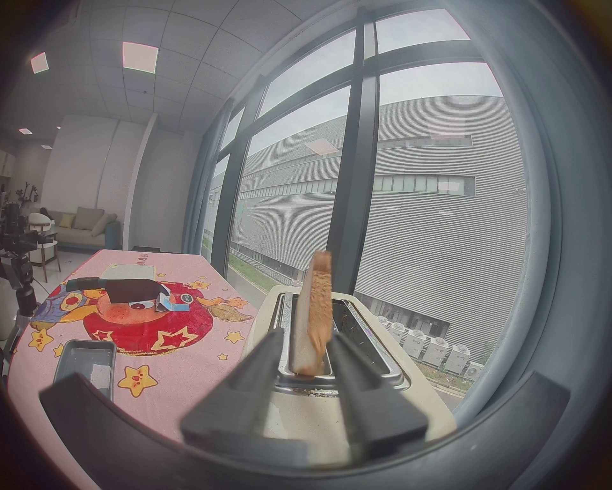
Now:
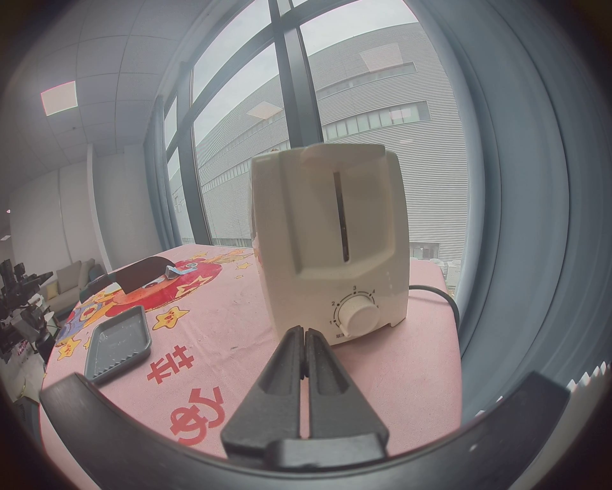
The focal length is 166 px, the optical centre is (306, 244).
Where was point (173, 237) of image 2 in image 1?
[195, 232]
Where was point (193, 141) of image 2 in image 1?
[246, 152]
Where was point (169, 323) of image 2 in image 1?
[134, 387]
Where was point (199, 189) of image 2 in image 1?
[236, 194]
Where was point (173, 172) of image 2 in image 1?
[219, 172]
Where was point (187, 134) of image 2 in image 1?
[243, 144]
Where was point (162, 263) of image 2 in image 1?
[156, 288]
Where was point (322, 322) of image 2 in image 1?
out of view
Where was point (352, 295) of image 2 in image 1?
out of view
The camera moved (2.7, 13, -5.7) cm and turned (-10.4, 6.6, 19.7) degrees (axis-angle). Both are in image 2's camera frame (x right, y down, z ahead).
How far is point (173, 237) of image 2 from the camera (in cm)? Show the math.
In image 1: (195, 232)
Lens distortion: too large to triangulate
Estimated depth: about 186.9 cm
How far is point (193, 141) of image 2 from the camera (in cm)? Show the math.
In image 1: (246, 152)
Lens distortion: too large to triangulate
Estimated depth: about 137.3 cm
